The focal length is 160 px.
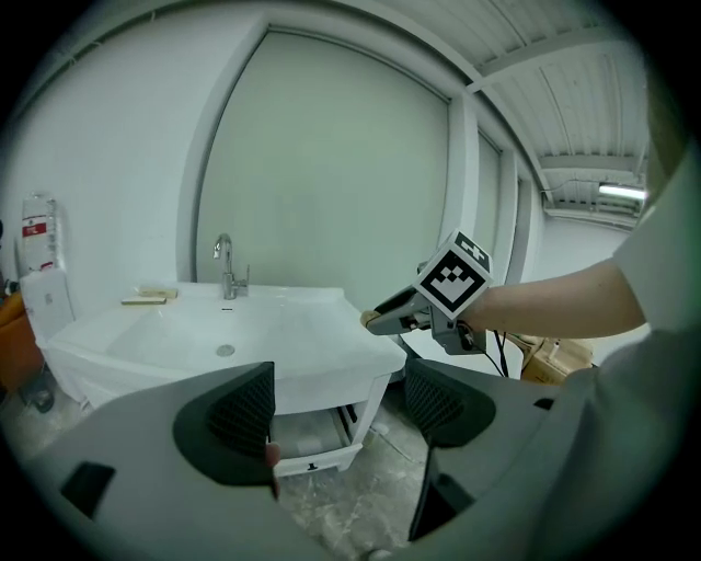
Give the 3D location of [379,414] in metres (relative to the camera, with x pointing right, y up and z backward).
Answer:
(0.217, -0.889, -0.915)

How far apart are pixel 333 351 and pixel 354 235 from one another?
2.172 feet

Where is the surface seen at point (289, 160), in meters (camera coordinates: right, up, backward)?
(-0.276, 0.586, -0.673)

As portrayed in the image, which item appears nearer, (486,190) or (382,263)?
(382,263)

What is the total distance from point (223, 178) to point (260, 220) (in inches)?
10.90

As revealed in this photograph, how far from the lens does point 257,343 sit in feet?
1.668

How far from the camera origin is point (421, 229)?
1052 millimetres

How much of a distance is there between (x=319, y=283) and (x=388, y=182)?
0.718 meters

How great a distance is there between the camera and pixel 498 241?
4.709ft

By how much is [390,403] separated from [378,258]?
3.373 feet

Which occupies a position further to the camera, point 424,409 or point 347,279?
point 347,279

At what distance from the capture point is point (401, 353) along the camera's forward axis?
0.398 m

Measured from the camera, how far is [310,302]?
28.41 inches

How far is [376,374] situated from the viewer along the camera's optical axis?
13.97 inches

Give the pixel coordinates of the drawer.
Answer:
[309,435]

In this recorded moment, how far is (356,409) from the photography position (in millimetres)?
428

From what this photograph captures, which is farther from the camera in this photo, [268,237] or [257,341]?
[268,237]

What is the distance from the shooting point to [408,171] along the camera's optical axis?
90.4 cm
